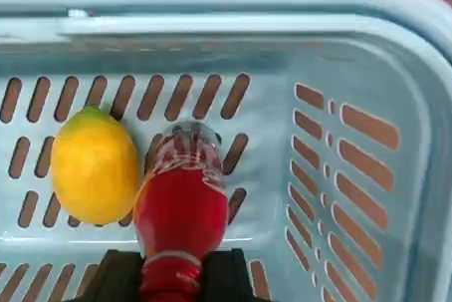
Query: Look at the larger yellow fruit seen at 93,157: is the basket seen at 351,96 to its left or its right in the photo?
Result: right
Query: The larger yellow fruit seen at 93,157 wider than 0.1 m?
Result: no
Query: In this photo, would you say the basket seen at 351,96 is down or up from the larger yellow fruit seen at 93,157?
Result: up
